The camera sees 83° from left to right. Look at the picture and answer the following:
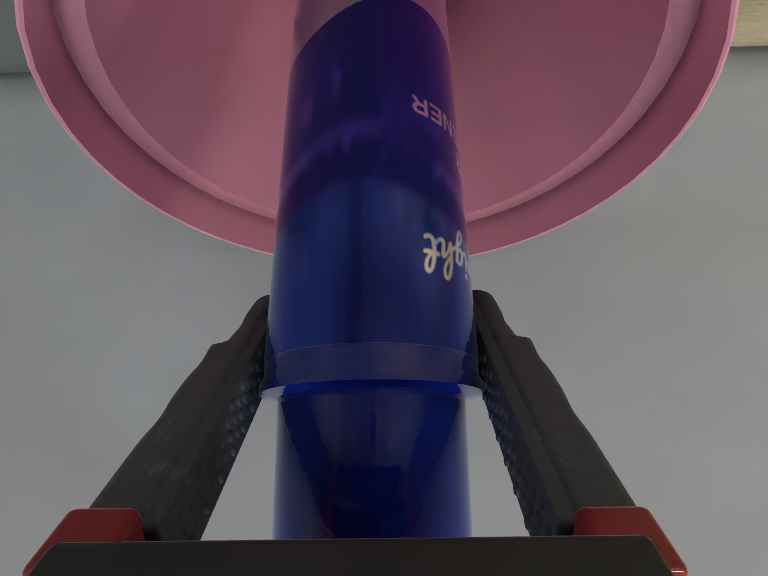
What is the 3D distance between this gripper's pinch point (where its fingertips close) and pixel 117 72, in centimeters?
15.8

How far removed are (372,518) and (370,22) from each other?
0.150m

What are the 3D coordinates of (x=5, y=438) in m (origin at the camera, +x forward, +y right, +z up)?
(0.322, -0.281, -0.112)

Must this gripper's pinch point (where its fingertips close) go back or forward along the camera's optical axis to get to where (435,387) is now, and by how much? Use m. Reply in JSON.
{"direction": "back", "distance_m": 0.057}

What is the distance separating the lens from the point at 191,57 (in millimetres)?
246

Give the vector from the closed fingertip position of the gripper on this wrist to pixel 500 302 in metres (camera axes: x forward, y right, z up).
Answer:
(0.178, 0.097, -0.002)

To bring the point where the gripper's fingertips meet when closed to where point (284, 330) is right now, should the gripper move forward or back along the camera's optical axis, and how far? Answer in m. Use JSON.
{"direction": "back", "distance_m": 0.050}

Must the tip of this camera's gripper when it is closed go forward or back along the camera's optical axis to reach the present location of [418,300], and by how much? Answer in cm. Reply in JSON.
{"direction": "back", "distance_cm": 5.4}

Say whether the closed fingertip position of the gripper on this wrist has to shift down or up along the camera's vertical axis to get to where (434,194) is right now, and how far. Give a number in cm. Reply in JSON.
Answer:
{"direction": "up", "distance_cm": 3.7}

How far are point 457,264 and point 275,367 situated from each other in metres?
0.059

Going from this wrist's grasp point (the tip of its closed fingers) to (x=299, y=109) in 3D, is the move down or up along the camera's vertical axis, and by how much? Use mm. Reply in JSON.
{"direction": "up", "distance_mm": 69}

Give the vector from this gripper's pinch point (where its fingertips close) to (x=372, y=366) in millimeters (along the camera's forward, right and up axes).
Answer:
(-64, 1, -9)

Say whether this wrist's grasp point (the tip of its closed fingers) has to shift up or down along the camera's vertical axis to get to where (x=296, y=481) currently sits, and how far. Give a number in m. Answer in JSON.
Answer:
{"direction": "down", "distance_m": 0.038}

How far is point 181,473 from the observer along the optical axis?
0.274ft

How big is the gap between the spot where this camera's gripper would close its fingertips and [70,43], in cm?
15.9

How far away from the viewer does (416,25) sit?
0.153 m

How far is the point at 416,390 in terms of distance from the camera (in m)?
0.110

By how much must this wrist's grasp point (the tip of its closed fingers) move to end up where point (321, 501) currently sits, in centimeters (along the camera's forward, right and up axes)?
(-6.7, -1.1, -4.0)

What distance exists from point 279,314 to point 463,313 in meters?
0.052

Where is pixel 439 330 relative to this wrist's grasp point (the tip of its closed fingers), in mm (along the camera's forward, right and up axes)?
(-54, 18, -2)
